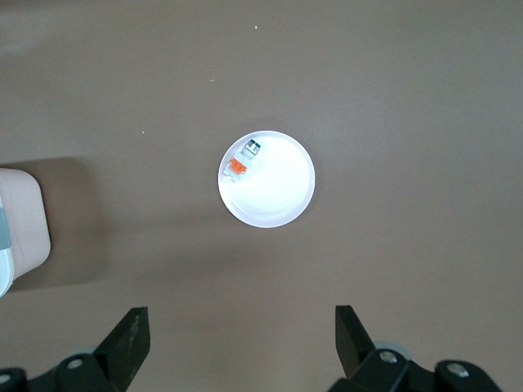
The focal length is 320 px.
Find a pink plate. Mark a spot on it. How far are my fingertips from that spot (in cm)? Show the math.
Where the fingertips would meet: pixel (242, 312), depth ≈ 16.4 cm
Pink plate: pixel (274, 192), depth ≈ 61.7 cm
Ahead = object depth - fingertip depth = 61.7 - 16.4 = 45.3 cm
Right of the fingertips ≈ 3.2 cm
Down from the fingertips ≈ -6.9 cm
Straight-line distance = sqrt(ahead^2 + right^2 + down^2) = sqrt(45.3^2 + 3.2^2 + (-6.9)^2) = 45.9 cm
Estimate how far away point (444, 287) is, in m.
0.63
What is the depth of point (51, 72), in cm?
60.3
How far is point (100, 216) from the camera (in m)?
0.63
